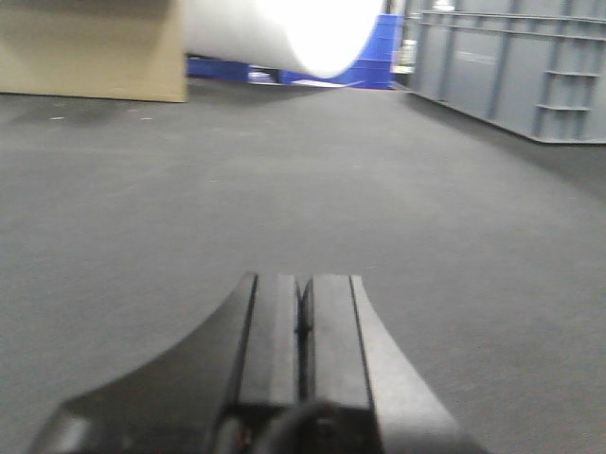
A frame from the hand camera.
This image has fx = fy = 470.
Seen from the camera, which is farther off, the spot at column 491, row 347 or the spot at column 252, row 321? the spot at column 491, row 347
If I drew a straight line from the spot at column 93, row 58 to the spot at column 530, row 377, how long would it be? ~96.5cm
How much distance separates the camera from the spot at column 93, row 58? ~96.7cm
